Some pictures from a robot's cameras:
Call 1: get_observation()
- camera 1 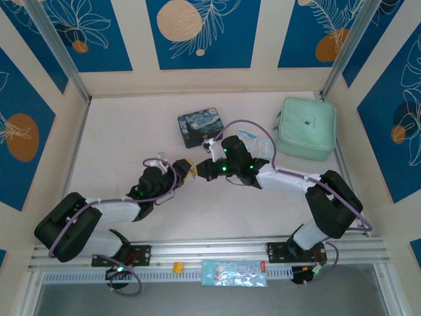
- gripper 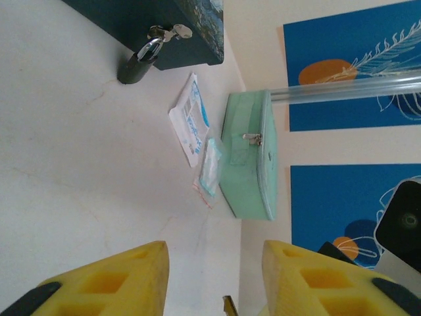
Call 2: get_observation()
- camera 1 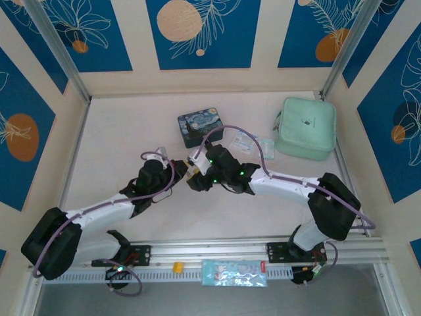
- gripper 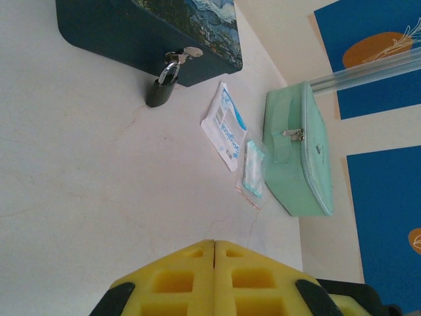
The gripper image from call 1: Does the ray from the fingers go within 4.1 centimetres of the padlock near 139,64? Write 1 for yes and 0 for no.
0
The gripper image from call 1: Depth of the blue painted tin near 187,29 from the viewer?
20.8 centimetres
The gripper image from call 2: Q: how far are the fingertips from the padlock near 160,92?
19.1 centimetres
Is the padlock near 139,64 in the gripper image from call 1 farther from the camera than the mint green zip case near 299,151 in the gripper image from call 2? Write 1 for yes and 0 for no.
0
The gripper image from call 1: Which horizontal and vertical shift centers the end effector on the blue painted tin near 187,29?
left 2.1 centimetres, then up 7.5 centimetres
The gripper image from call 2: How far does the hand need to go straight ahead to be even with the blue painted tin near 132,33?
14.5 centimetres
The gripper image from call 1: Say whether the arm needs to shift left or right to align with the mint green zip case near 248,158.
right
